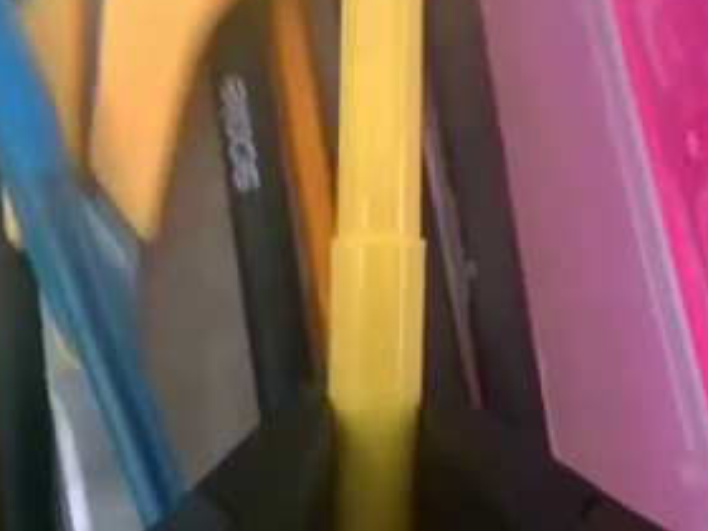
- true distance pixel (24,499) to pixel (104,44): 0.07 metres
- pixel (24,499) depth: 0.13 metres
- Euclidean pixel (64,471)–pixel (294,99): 0.07 metres
